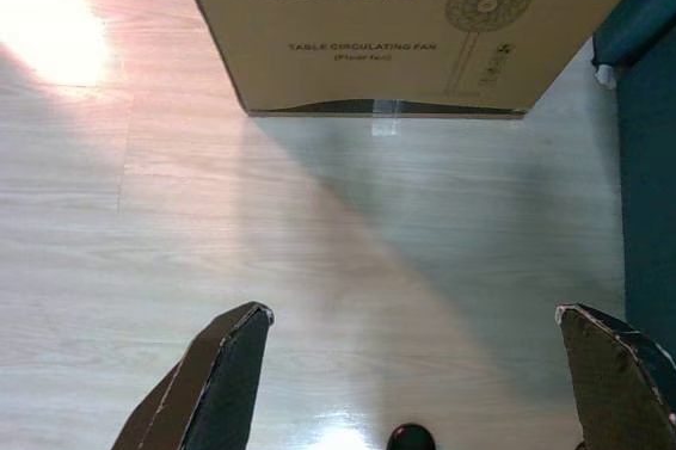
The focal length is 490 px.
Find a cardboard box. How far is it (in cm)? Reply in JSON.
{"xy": [406, 43], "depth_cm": 51.8}
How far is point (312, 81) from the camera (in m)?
0.588
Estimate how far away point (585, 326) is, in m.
0.098
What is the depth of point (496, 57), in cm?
54.5
